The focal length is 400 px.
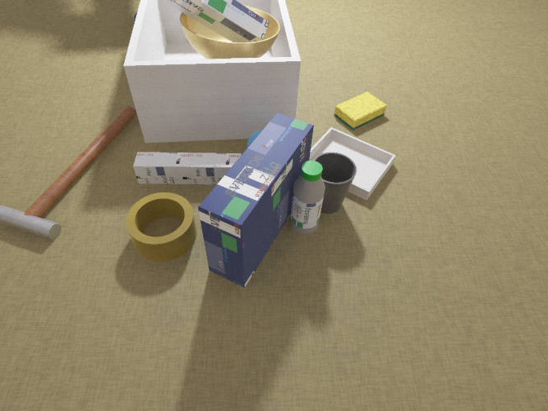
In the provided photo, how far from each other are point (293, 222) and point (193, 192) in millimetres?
193

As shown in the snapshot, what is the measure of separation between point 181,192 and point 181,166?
4.9 cm

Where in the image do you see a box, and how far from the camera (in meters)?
(254, 199), 0.509 meters

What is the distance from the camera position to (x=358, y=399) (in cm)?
50.6

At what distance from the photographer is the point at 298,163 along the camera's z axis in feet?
2.011

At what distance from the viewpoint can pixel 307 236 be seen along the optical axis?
2.183 feet

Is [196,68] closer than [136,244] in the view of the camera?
No

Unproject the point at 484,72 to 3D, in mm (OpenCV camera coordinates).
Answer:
(525, -330, 1004)

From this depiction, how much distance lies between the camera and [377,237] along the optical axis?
66.8cm

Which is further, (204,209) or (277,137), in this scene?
(277,137)

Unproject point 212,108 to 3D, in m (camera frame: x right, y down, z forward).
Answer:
(-0.116, -0.183, 0.752)

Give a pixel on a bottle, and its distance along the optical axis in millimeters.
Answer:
(307, 198), 599 millimeters

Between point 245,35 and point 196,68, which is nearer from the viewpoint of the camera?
point 196,68

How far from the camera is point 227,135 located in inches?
31.73

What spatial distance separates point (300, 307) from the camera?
583mm

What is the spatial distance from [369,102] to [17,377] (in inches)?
30.65

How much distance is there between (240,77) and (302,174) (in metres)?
0.240

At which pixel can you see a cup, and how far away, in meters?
(335, 173), 0.694 meters

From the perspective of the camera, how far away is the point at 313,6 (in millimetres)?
1213

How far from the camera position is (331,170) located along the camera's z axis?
691 millimetres
